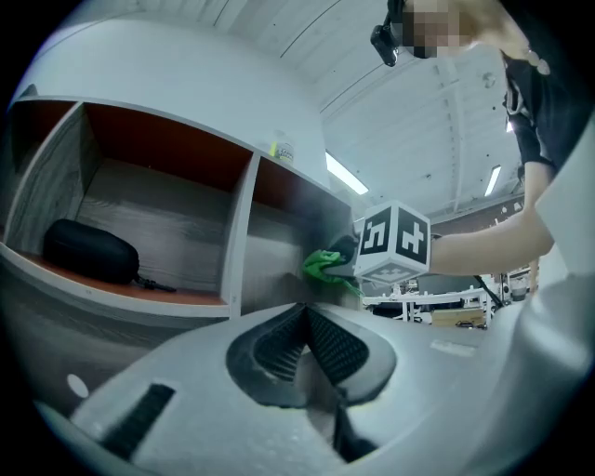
The camera depth at point (191, 307) is 0.099 metres.
From the lens, point (308, 244) is about 0.393 metres away.
Comparing point (226, 156) and point (429, 209), the more distant object is point (429, 209).
